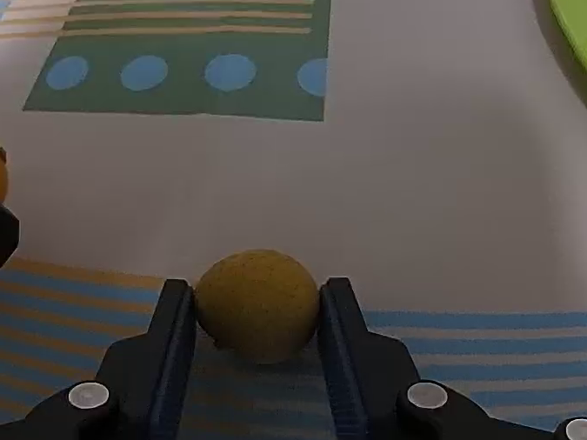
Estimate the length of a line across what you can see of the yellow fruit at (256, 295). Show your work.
Real span: about 2.6 cm
Opposite edges: (249, 249), (267, 365)
Span in the image = sqrt((267 - 249)^2 + (365 - 249)^2) = 117 px
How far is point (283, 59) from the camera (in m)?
0.18
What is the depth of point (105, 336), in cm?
12.8
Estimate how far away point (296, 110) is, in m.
0.16
